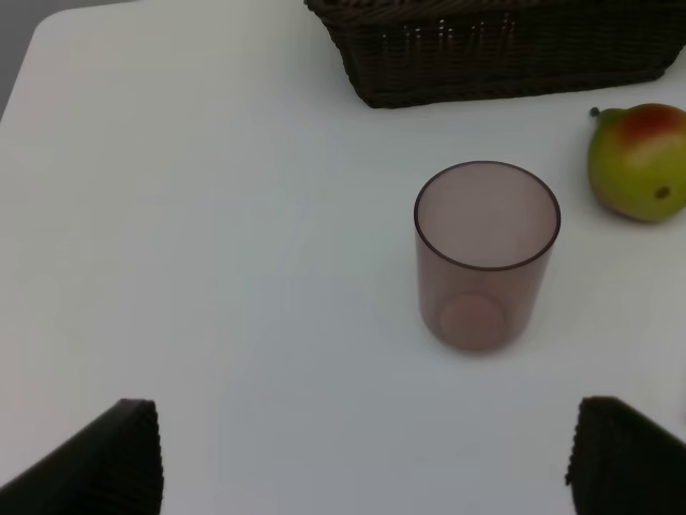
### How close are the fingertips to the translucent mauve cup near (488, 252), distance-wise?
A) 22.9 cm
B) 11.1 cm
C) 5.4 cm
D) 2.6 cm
A

